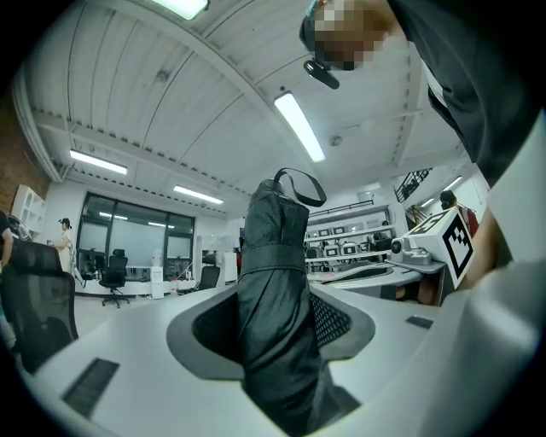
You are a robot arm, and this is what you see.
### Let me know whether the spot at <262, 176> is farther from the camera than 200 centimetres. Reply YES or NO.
YES

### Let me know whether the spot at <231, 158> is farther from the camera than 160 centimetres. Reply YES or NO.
YES

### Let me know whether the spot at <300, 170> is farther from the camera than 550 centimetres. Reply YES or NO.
NO

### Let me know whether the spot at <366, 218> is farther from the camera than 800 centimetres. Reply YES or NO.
NO

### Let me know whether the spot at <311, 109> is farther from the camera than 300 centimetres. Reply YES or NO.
NO

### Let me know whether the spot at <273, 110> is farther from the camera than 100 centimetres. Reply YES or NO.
YES

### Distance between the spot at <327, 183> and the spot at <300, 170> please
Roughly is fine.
~101 centimetres

